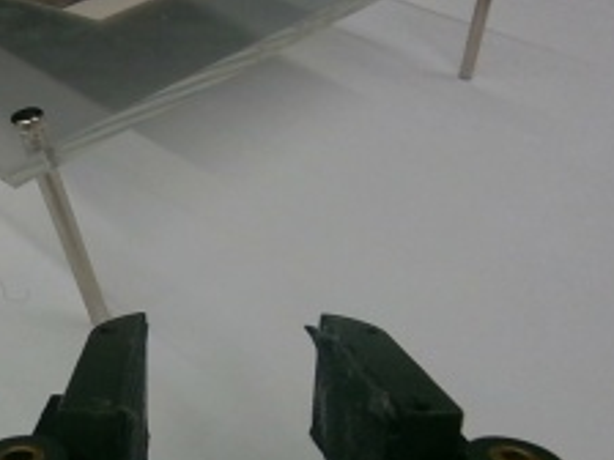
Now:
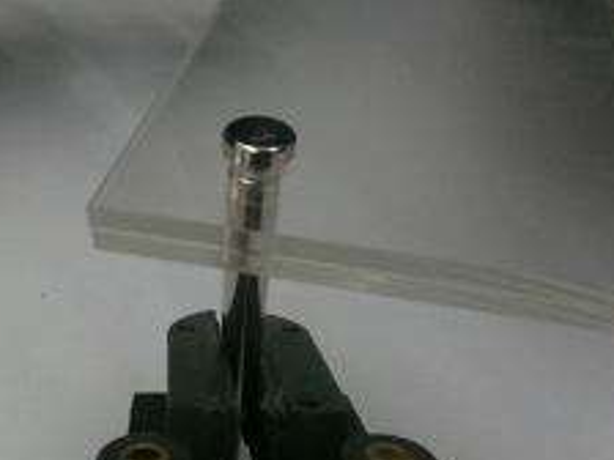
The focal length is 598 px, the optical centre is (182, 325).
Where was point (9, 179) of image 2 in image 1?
out of view
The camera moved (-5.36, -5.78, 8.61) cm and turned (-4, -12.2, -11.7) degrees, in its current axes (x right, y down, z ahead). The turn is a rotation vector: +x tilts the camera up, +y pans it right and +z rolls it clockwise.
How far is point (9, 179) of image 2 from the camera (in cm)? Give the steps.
In image 1: out of view, so can't triangulate
Estimated depth ~ 17.1 cm
